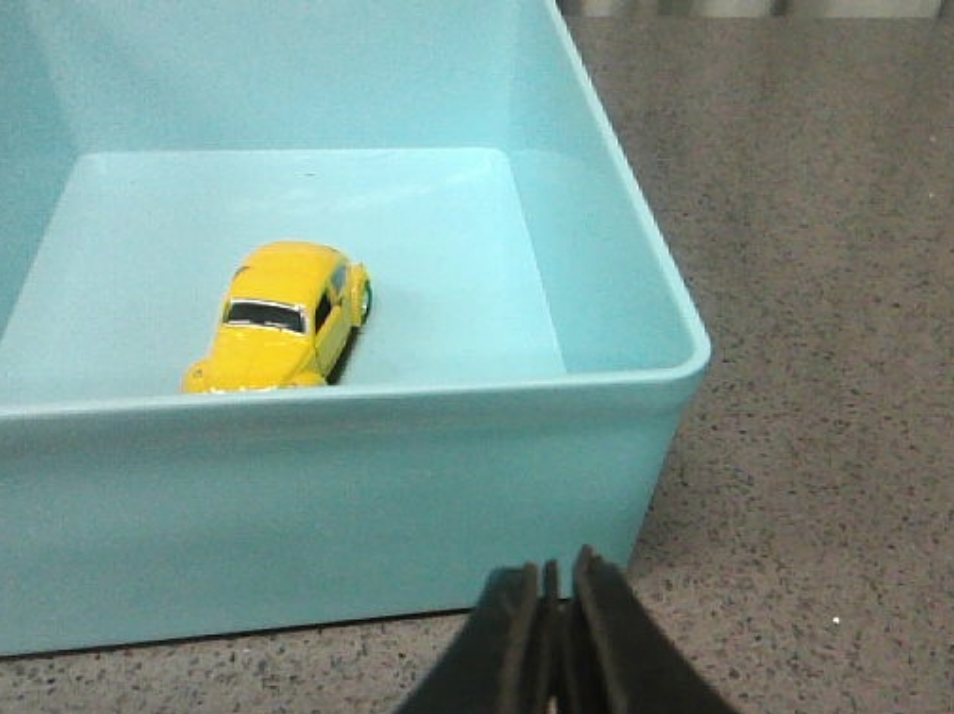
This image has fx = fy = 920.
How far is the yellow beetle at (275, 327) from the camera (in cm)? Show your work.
Actual size ≈ 4.5 cm
Edge pixels: (223, 302), (339, 359)
Size in the image = √((339 - 223)² + (359 - 302)²) = 129 px
Distance = focal length · actual size / size in the image = 920 · 4.5 / 129 = 32.1 cm
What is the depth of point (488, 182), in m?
0.477
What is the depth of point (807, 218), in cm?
48.3
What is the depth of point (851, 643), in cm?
29.0
